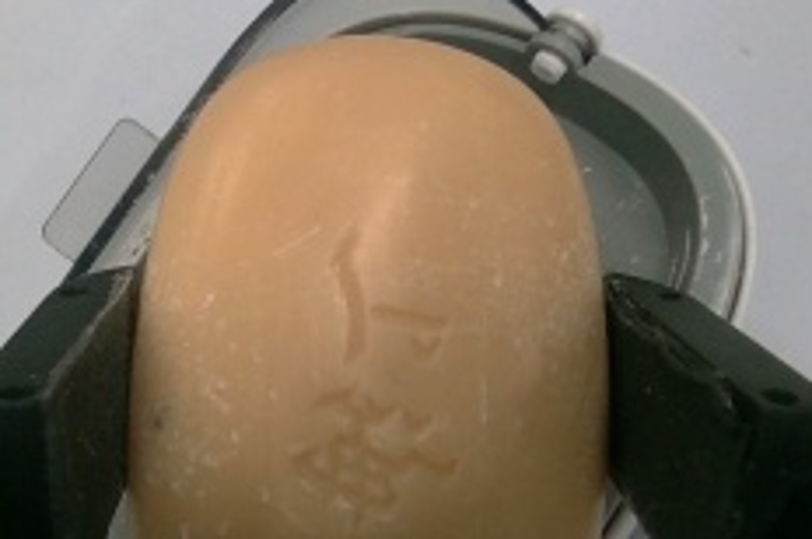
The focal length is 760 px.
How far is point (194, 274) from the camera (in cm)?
8.2
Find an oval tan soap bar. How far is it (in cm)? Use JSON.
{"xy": [369, 400], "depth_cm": 7.6}
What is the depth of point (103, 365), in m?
0.082
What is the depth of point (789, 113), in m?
0.166
